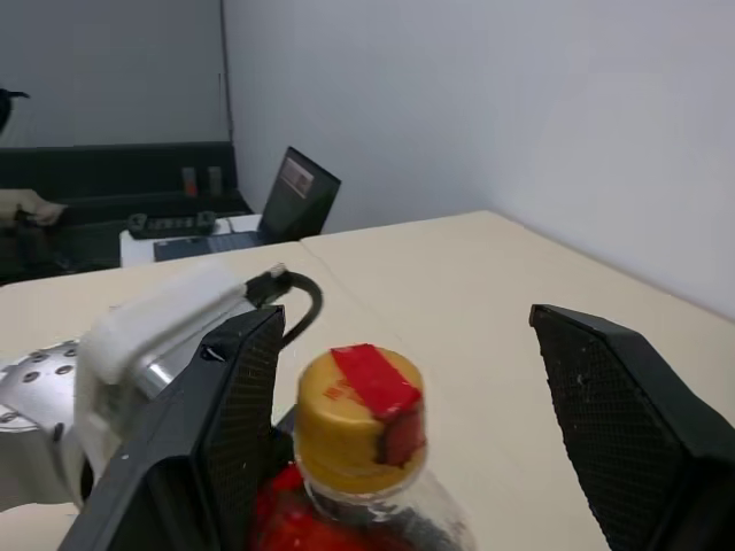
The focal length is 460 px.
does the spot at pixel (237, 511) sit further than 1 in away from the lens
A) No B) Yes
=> B
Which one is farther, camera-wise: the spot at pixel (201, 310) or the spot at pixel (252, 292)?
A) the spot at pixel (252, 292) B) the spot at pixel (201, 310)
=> A
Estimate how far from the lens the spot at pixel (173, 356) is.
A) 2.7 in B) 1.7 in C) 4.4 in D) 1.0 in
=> C
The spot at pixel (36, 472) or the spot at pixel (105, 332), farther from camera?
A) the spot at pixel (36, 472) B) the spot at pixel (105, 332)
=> A
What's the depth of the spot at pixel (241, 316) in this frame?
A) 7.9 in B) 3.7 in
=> B
